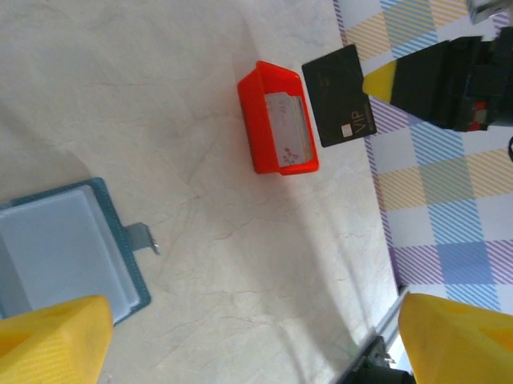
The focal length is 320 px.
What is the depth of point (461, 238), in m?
0.650
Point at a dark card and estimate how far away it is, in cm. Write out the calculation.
Pixel: (337, 95)
Edges: (327, 53), (350, 140)
Span in pixels = √((350 - 327)² + (140 - 53)²) = 90 px
Physical span ≈ 8.7 cm
Distance from the camera = focal length · physical span / span in pixels = 320 · 8.7 / 90 = 30.9 cm
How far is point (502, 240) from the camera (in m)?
0.607
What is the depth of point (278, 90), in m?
0.397
